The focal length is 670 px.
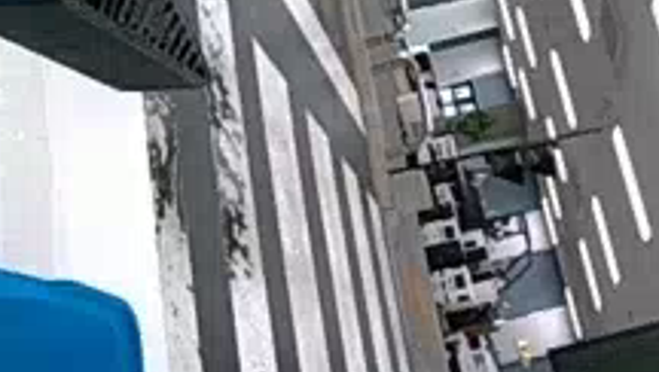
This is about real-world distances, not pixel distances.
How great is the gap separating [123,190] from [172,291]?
1744mm

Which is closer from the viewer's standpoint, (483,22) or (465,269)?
(483,22)

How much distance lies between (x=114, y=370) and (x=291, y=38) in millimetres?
4816

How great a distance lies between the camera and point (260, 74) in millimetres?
4086

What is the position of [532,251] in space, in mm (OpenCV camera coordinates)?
(2850, 911, 8966)

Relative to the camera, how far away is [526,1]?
7.308 m

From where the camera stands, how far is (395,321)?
20.898 feet

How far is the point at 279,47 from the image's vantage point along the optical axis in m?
4.710

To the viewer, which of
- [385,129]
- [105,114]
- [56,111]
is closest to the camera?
[56,111]

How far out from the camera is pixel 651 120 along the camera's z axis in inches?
212.72

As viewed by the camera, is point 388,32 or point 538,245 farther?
point 538,245

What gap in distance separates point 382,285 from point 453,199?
273.0 centimetres

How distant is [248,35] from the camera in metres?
4.078

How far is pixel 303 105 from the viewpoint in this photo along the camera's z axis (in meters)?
4.918

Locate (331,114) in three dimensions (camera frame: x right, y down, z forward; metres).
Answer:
(0.040, -0.606, 5.840)

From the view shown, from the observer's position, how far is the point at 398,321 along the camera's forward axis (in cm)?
650.5

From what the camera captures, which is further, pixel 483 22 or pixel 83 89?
pixel 483 22

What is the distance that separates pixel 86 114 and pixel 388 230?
6711 mm

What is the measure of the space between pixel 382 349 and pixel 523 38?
3.973 meters

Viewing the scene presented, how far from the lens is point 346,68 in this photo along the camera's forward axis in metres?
7.243

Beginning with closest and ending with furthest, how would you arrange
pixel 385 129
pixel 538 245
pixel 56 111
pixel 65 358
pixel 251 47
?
pixel 65 358
pixel 56 111
pixel 251 47
pixel 385 129
pixel 538 245

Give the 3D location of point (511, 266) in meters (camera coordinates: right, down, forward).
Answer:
(2.527, 1.117, 8.912)

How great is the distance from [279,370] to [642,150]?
4343 mm
